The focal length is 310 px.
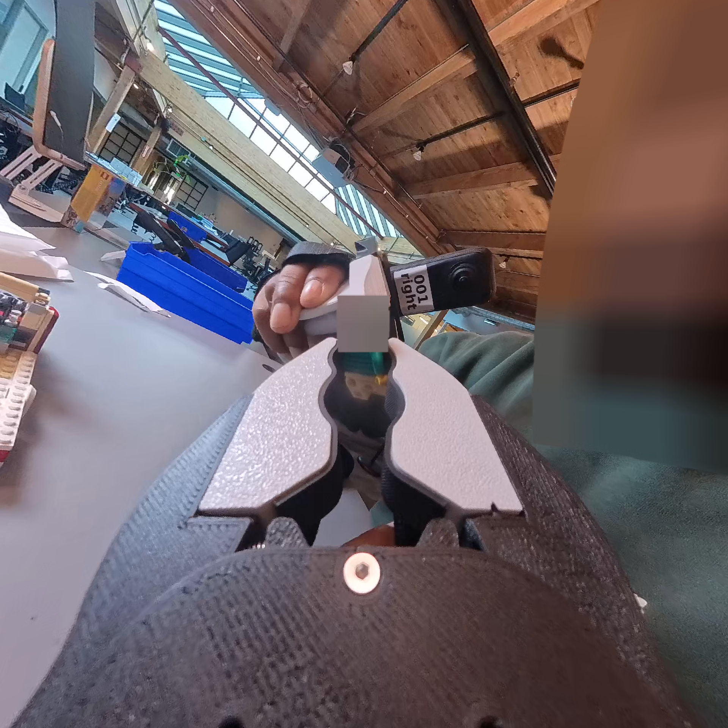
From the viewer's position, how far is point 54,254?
60.6cm

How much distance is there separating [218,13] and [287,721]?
18.860 feet

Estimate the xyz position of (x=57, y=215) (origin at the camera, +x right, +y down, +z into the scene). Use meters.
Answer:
(-0.889, -0.431, 0.887)

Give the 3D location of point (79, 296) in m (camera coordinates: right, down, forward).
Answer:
(-0.395, -0.094, 0.424)

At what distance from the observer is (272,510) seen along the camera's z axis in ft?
0.208

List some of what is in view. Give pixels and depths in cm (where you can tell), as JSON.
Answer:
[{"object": "partial build", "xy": [19, 354], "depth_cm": 23.1}, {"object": "grey table", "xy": [98, 413], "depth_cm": 25.3}, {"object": "teal torso", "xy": [362, 356]}]

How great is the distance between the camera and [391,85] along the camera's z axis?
3.483 metres

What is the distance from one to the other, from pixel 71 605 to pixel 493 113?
415.9 cm

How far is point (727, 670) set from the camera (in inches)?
5.60

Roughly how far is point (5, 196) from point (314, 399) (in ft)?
3.263

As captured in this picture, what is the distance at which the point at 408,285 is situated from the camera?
26.5 cm

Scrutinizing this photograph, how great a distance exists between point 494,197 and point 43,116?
176.55 inches

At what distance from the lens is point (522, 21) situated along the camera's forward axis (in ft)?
6.677

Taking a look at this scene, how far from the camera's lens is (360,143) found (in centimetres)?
452.0

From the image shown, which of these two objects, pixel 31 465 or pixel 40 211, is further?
pixel 40 211

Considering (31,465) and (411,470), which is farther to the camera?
(31,465)

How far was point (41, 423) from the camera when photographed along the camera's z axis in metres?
0.215

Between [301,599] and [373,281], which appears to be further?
[373,281]
